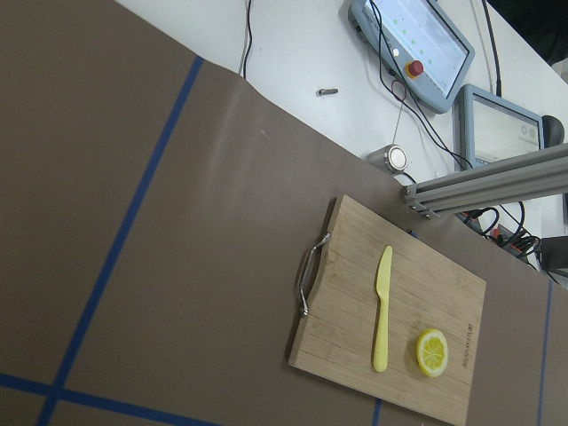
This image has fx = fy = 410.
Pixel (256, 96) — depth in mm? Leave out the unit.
547
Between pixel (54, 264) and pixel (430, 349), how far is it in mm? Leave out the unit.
497
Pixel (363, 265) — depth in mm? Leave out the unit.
577
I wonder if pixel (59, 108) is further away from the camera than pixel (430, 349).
no
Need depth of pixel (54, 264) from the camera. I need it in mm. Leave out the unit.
402
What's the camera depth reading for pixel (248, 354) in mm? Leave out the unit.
489
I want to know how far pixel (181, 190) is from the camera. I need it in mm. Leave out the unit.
477
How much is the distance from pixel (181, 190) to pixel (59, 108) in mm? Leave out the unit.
148
